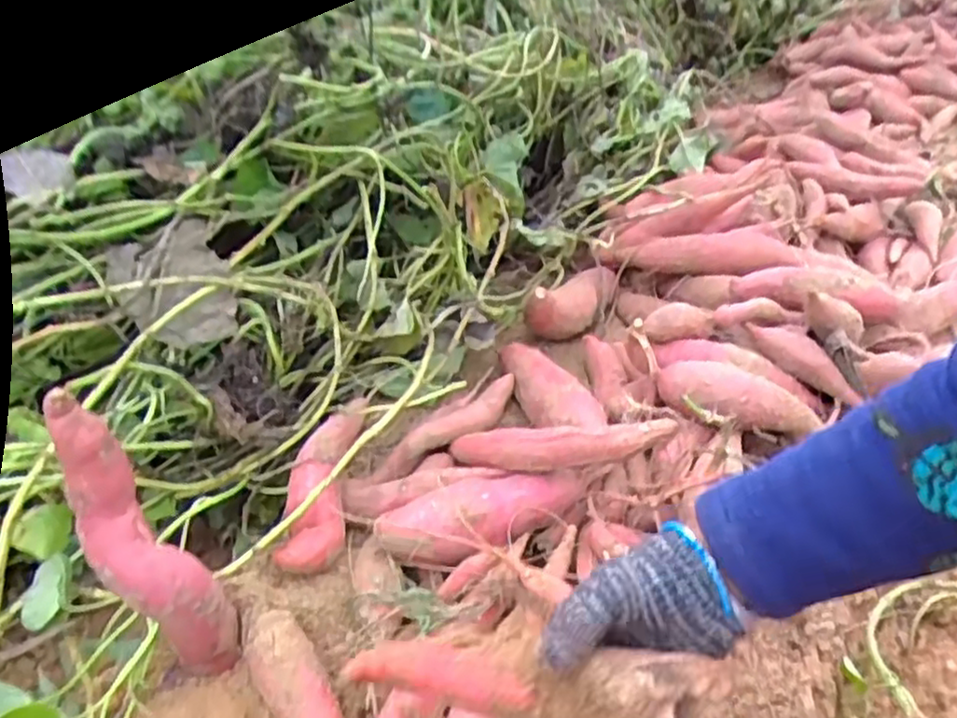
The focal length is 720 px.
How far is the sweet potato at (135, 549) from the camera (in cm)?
51.4
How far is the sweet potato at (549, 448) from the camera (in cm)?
65.2
